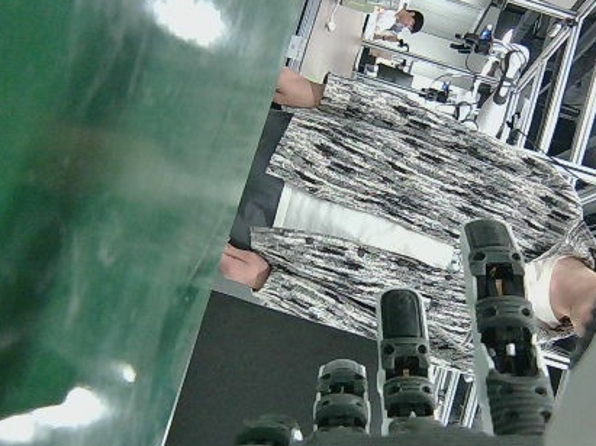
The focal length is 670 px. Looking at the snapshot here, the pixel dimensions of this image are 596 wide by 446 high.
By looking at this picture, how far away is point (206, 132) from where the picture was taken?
0.663ft

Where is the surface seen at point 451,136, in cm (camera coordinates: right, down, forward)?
(30.4, -17.1, 131.9)

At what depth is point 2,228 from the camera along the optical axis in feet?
0.363

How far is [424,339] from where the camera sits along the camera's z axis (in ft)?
0.842

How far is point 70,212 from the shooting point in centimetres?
13.0

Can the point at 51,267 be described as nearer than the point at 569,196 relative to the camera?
Yes

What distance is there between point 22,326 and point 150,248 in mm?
59

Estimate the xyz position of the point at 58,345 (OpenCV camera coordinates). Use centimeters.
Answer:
(-4.9, 2.5, 14.3)

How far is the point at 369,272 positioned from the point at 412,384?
3.533ft

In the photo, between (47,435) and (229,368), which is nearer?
(47,435)

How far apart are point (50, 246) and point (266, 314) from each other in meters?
0.547

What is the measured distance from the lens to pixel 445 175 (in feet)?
4.277

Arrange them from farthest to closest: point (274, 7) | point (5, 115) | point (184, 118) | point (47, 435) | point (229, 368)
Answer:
point (229, 368)
point (274, 7)
point (184, 118)
point (47, 435)
point (5, 115)

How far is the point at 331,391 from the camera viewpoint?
0.241 metres

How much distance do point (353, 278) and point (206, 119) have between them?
3.729 feet

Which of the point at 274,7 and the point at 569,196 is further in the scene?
the point at 569,196

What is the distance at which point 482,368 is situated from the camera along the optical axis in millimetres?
208

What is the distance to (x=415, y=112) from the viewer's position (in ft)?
4.381

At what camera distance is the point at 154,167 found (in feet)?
0.549

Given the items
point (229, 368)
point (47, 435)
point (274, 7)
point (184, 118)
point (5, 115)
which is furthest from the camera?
point (229, 368)

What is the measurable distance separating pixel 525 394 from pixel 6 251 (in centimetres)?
14.7

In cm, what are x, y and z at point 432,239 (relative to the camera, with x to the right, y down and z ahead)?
(26.5, 3.2, 130.4)

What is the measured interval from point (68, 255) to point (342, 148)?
1224mm
